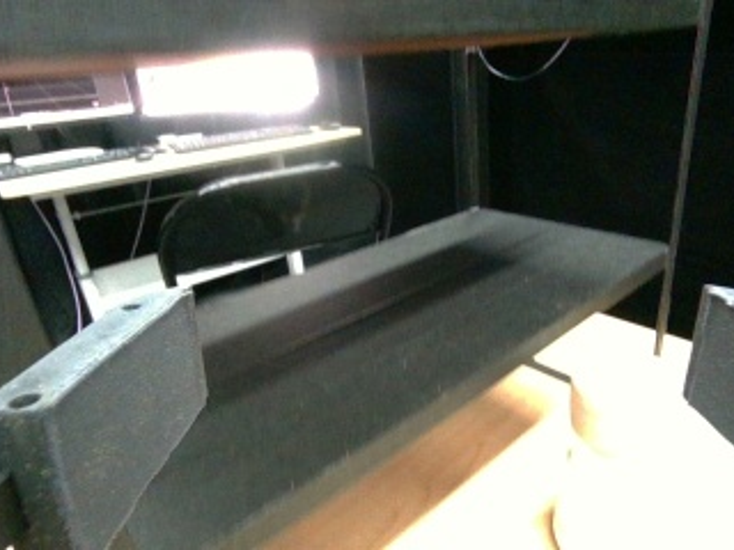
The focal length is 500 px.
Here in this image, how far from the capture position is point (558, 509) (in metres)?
0.25

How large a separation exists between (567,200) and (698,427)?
1.05 m

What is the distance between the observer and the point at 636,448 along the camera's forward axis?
198mm

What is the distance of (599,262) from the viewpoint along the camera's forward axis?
0.31m

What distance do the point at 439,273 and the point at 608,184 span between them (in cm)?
103.8

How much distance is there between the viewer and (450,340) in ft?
0.79

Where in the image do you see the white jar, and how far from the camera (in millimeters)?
[622, 459], 200 millimeters

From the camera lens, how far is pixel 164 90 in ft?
5.22

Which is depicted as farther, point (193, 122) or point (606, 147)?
point (193, 122)

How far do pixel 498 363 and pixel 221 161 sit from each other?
4.134 ft

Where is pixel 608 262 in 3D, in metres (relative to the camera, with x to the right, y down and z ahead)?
(0.155, -0.008, 0.311)

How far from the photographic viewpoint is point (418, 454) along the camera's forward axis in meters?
0.33

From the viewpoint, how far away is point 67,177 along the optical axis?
1232 mm

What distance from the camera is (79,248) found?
1449 mm

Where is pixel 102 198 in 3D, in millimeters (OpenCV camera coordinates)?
(-806, -235, 1559)

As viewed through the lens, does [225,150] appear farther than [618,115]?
Yes

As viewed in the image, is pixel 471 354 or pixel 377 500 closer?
pixel 471 354

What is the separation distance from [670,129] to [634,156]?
0.321 ft
